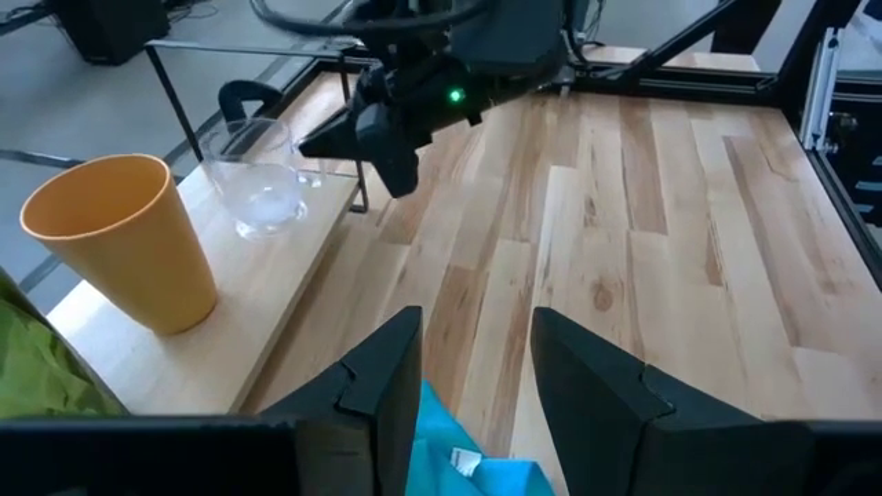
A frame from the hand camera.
Teleop here, how wide is the orange-tan cup so I can set the jaws?
a: 17.9 centimetres
b: 3.7 centimetres
c: 8.2 centimetres
c: 8.2 centimetres
Let me know the depth of the orange-tan cup.
a: 15.6 centimetres
b: 31.8 centimetres
c: 7.6 centimetres
b: 31.8 centimetres
